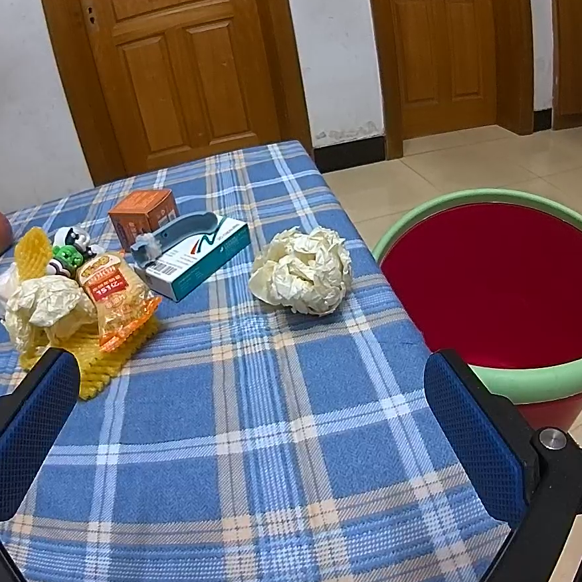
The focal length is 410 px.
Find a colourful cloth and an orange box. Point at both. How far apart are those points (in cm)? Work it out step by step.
Colourful cloth: at (266, 472), depth: about 16.9 cm
Orange box: at (140, 212), depth: about 34.4 cm
Offset in the image plane: about 16.7 cm
Depth offset = 34.4 - 16.9 = 17.5 cm
Total distance = sqrt(offset in the image plane^2 + depth offset^2) = sqrt(16.7^2 + 17.5^2) = 24.2 cm
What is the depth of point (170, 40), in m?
1.684
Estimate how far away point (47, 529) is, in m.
0.146
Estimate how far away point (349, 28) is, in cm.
155.4
